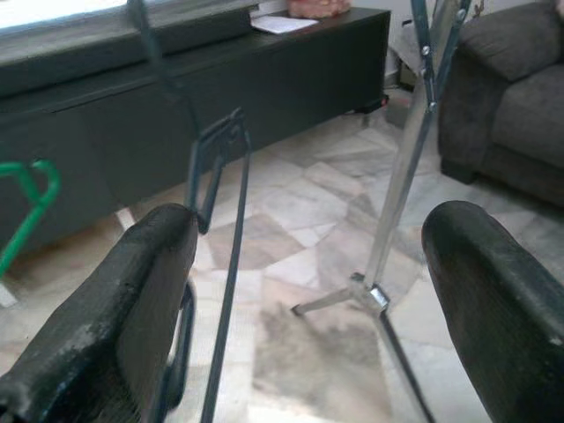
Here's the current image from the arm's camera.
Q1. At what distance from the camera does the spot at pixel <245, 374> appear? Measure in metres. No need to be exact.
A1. 0.84 metres

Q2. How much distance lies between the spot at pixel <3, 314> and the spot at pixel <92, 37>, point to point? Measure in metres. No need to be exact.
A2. 0.83 metres

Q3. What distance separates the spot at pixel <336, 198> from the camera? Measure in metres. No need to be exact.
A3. 1.35 metres

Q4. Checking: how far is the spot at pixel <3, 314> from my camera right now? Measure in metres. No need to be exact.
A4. 1.02 metres

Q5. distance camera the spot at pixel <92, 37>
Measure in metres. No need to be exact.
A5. 0.92 metres

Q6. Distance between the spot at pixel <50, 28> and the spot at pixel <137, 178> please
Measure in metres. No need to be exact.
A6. 0.43 metres

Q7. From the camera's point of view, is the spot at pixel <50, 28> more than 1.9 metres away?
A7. no

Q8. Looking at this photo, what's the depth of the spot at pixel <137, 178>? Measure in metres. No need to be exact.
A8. 0.99 metres

